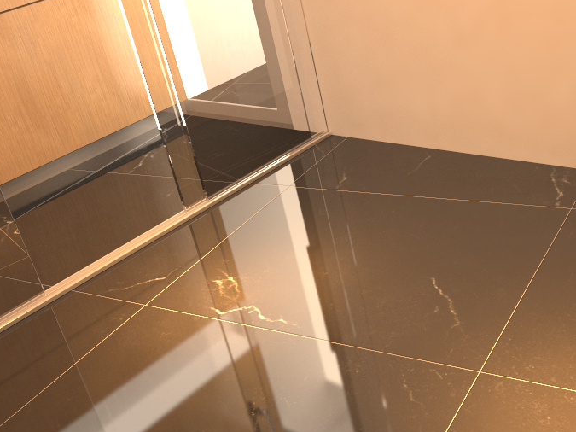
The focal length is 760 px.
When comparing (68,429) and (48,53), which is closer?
(68,429)

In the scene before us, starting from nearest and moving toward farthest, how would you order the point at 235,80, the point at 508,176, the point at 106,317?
1. the point at 106,317
2. the point at 508,176
3. the point at 235,80

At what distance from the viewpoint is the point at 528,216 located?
2.86 meters

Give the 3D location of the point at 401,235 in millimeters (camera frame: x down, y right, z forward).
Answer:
(75, 446, 2949)

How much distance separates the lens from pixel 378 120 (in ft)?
12.5

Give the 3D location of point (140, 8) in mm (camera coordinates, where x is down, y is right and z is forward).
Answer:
(-859, -610, 3191)

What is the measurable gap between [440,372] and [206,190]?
5.62ft

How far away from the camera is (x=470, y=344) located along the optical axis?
226 centimetres

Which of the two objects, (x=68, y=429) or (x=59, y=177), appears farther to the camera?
(x=59, y=177)

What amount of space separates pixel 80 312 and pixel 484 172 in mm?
1778

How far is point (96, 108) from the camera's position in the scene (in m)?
4.50

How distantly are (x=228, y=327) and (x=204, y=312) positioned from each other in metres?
0.16

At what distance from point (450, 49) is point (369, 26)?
453mm

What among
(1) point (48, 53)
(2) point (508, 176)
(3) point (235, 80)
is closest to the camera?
(2) point (508, 176)

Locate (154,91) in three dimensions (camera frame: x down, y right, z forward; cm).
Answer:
(-53, -57, 331)

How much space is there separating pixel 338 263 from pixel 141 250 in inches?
37.4

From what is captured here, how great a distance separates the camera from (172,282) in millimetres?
3022

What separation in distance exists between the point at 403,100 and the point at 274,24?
73 cm

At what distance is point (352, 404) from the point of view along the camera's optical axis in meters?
2.15

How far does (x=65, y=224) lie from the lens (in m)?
3.77

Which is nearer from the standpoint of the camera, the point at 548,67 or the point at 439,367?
the point at 439,367

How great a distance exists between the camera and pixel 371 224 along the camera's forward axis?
3.09 meters

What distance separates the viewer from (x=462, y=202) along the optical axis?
3077 millimetres
